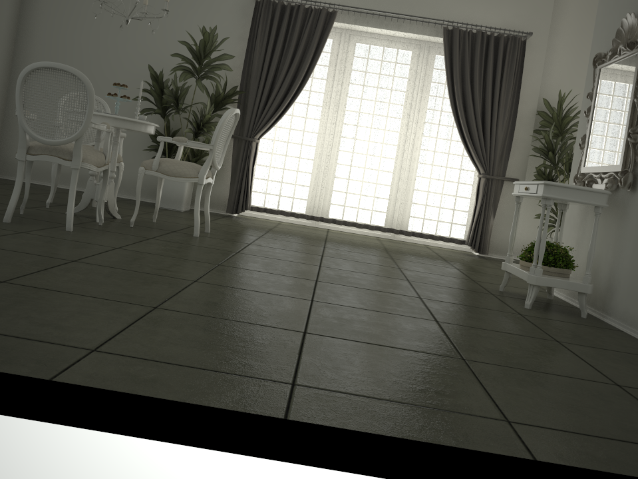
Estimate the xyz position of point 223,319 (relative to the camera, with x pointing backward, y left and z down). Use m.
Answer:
(-2.30, 0.37, 0.31)

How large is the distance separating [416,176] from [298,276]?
3.74 meters

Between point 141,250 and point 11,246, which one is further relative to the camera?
point 141,250

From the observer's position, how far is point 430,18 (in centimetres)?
664

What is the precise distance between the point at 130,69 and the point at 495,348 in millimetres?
5972

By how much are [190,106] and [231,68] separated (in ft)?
3.34

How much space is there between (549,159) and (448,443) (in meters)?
5.68

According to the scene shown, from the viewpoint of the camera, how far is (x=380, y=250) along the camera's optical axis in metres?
5.79

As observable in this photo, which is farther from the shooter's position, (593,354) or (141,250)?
(141,250)

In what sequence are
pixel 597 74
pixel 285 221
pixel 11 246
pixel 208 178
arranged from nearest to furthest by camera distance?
1. pixel 11 246
2. pixel 597 74
3. pixel 208 178
4. pixel 285 221

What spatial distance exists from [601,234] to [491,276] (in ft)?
4.18

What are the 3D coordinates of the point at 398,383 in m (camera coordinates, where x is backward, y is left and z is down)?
(-1.88, -0.25, 0.45)

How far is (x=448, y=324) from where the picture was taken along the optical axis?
9.41 ft

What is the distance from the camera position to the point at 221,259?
3715mm

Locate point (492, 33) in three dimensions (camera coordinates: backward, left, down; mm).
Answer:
(-6583, -1999, -2360)

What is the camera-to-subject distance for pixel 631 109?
142 inches

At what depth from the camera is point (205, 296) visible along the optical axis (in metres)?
2.64

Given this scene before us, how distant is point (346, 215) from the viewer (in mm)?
7068

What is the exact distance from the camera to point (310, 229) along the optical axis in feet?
22.7

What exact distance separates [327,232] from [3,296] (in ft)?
16.0

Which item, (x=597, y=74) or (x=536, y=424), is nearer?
(x=536, y=424)

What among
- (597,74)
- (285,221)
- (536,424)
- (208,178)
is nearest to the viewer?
(536,424)

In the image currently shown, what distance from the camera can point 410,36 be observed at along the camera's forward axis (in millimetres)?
6813
